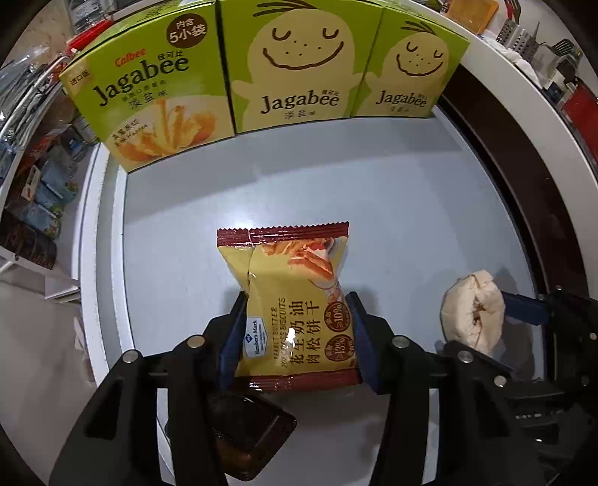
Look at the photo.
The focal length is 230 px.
[request] What depth would a depth sensor at the camera report for the point at (212,79)?
[reply] Around 4.4 inches.
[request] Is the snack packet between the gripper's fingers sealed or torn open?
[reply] It looks sealed.
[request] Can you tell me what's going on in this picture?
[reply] A black gripper is around a yellow and brown snack packet on a pale grey surface, with a row of snack boxes behind it and a crumpled whitish object held by another gripper on the right.
[request] Work out how far the point at (463,262) is from the point at (247,434).
[reply] Around 7.3 inches.
[request] farther from camera: the point at (321,117) than the point at (247,434)? Reply YES or NO.
[reply] YES.
[request] When you look at this picture and think about how far things are from the camera, which would you say is nearer, the point at (451,287) or the point at (388,146)?
[reply] The point at (451,287).
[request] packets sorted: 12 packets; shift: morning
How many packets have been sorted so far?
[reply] So far, 12 packets have been sorted.
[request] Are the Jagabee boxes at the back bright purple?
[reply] No, the Jagabee boxes are green.
